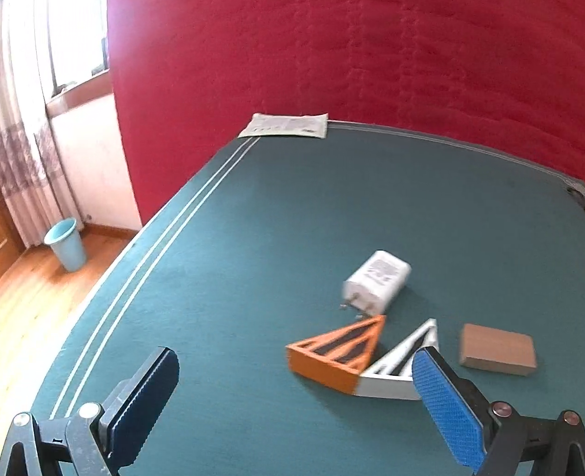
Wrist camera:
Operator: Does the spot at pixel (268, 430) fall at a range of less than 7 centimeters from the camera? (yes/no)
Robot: No
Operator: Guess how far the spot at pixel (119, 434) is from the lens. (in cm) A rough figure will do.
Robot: I'd estimate 5 centimeters.
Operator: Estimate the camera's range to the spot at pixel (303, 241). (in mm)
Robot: The camera is 249 millimeters from the spot at pixel (303, 241).
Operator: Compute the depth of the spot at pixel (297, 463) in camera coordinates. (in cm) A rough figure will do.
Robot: About 11 centimeters from the camera.
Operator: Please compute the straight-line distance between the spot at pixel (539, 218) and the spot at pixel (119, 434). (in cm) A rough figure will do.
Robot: That's roughly 45 centimeters.
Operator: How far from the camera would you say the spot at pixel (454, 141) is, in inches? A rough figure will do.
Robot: The camera is 18 inches from the spot at pixel (454, 141).
